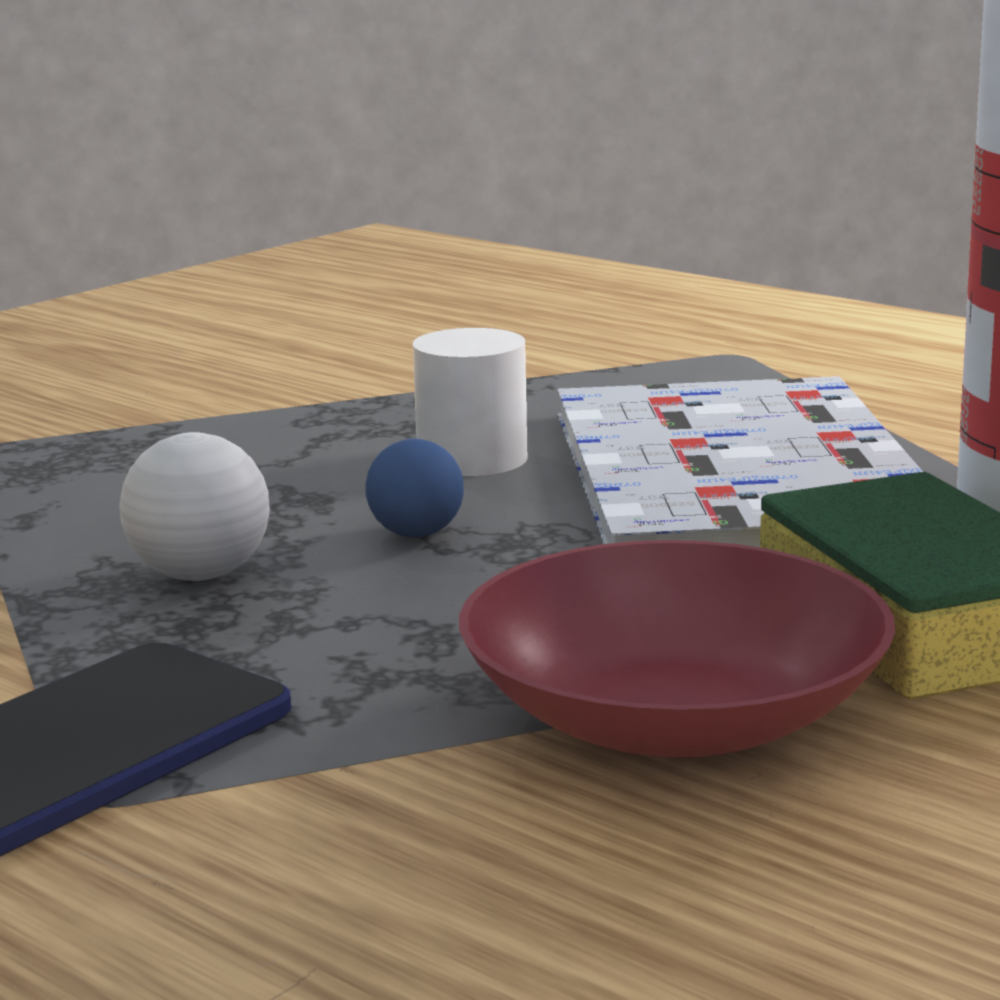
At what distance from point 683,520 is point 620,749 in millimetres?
192

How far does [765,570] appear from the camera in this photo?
2.246 ft

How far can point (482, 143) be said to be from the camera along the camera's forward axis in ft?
12.282

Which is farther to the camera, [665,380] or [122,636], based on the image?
[665,380]

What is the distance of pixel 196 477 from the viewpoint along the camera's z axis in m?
0.734

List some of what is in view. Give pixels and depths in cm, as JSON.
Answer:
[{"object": "cylinder", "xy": [473, 397], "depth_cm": 86.4}, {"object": "bowl", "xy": [676, 643], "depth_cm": 68.1}]

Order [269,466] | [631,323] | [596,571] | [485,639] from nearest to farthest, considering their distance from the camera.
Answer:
[485,639] → [596,571] → [269,466] → [631,323]

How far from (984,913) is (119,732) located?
0.268m

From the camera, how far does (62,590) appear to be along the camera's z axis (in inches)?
29.87

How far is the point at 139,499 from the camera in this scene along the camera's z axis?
2.420ft

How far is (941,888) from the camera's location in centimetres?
53.8

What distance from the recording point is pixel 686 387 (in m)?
0.951

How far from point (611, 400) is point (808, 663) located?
30.2cm

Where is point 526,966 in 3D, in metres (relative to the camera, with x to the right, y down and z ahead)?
(0.007, 0.119, 0.507)

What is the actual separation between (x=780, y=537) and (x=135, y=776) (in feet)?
0.830

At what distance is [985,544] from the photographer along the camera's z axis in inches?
26.69

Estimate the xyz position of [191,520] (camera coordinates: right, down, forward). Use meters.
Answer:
(-0.114, 0.008, 0.732)

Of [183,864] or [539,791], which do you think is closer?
[183,864]
